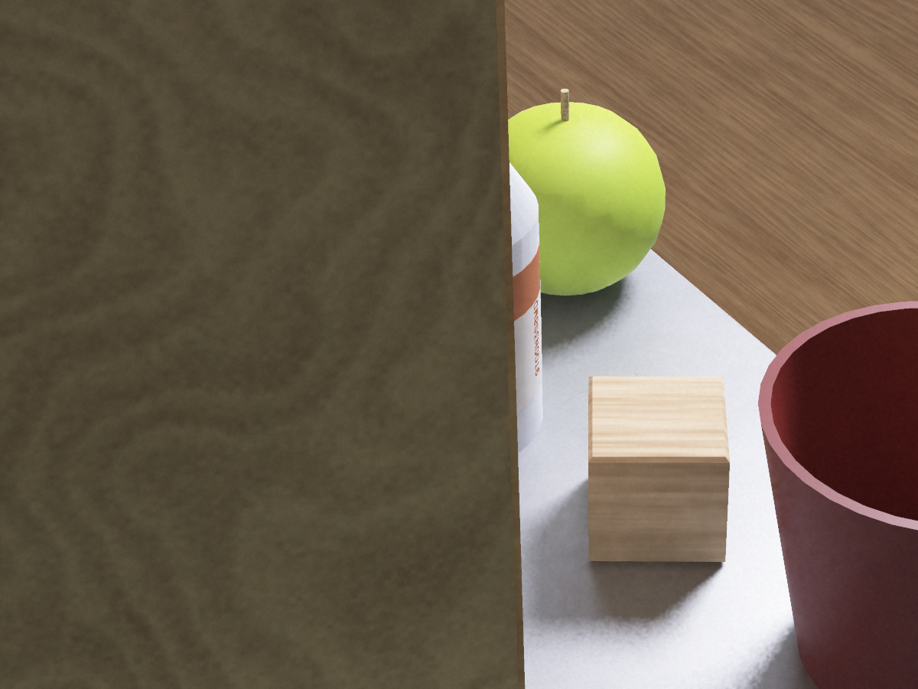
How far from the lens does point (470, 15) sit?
1.216 feet

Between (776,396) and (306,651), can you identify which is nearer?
(306,651)

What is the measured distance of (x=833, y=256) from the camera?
189.2cm

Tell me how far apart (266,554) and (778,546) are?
0.205 meters

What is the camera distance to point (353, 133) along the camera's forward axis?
1.237ft

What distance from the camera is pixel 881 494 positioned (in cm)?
56.6

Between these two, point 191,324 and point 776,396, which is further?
point 776,396

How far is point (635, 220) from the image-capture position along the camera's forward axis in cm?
65.7

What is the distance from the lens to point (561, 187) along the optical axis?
0.649 metres

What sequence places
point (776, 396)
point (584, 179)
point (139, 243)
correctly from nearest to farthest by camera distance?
point (139, 243), point (776, 396), point (584, 179)

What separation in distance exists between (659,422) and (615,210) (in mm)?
99

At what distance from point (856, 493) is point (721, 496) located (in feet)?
0.114

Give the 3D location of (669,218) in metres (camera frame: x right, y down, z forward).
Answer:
(0.190, -0.114, 1.951)

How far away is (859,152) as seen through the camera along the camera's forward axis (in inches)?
79.85

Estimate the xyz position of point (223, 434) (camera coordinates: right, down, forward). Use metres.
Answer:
(-0.044, 0.017, 0.406)

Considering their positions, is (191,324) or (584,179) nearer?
(191,324)

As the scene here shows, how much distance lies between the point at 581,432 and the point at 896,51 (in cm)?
163.3

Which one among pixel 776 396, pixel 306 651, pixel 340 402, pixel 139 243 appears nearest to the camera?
pixel 139 243

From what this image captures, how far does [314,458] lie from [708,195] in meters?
1.592

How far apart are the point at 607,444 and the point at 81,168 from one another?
0.768 feet

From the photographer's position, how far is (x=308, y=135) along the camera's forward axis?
1.229 ft

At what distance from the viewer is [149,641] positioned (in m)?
0.430

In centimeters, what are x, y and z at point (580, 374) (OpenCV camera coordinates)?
(3.7, 0.9, 65.3)
